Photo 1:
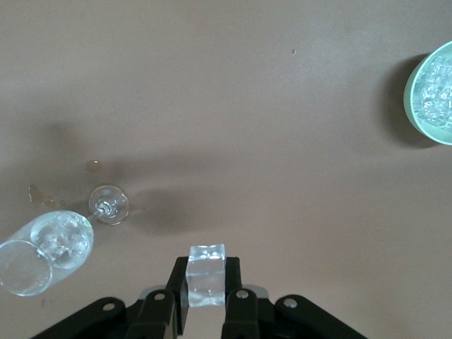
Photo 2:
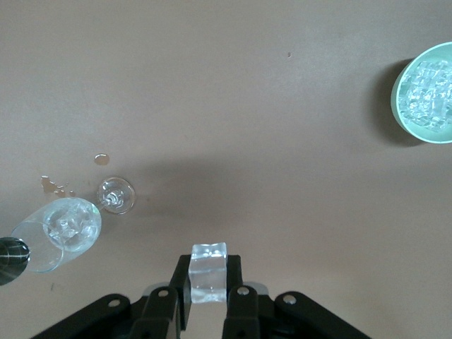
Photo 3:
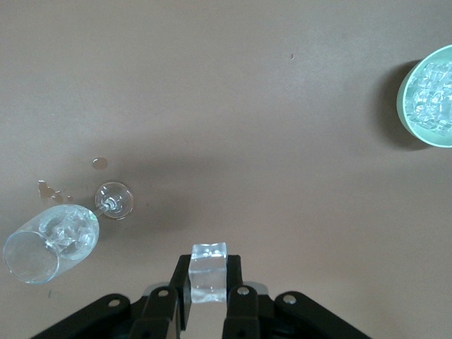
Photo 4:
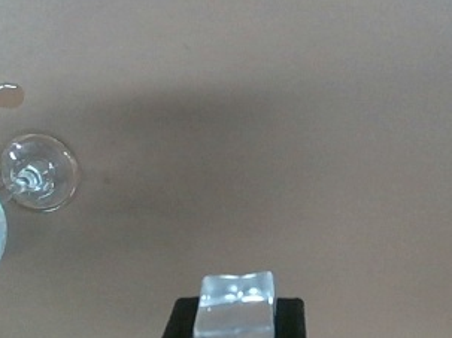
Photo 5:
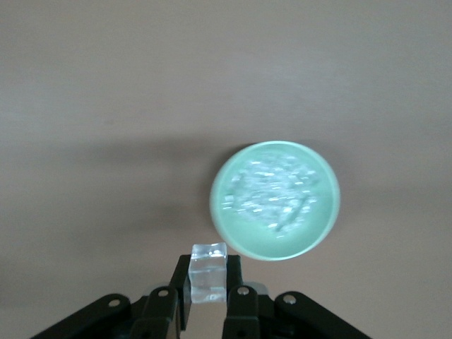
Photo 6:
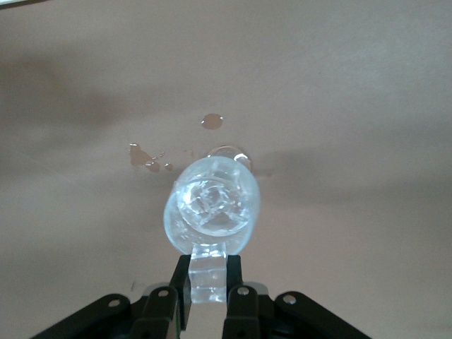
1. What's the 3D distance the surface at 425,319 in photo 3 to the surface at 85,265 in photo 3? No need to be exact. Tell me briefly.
Looks like 0.63 meters.
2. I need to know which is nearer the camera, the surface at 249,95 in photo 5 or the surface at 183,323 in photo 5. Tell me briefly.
The surface at 183,323 in photo 5 is closest.
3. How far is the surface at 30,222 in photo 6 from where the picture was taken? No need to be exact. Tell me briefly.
Roughly 0.43 meters.
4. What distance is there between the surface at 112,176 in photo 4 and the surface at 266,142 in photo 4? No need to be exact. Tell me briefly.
My estimate is 0.13 meters.
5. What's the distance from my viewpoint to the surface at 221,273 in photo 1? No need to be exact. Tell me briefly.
0.14 meters.
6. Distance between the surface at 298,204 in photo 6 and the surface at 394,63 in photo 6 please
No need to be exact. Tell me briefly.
Looks like 0.22 meters.
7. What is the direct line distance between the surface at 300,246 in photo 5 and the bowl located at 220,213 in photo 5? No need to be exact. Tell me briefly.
0.10 meters
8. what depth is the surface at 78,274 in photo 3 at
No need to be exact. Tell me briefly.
0.51 meters, roughly.
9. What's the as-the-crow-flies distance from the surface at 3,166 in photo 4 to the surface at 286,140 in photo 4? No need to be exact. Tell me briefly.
That's roughly 0.24 meters.
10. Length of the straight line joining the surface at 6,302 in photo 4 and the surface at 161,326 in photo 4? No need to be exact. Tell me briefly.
About 0.14 meters, straight-line.
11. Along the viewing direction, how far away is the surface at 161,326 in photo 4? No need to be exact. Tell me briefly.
I'd say 0.53 meters.
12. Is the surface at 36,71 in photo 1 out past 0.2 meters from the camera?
Yep.
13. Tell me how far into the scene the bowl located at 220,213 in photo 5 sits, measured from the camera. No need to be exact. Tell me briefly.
Close to 0.31 meters.
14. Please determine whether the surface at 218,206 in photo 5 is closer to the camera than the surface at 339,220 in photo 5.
Yep.
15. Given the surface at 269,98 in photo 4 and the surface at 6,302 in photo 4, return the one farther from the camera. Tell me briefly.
That's the surface at 6,302 in photo 4.
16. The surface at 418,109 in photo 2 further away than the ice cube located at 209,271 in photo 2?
Yep.
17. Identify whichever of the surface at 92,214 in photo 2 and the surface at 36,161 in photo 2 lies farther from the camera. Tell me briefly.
That would be the surface at 36,161 in photo 2.
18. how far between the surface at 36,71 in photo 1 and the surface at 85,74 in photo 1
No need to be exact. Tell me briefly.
It's about 0.08 meters.
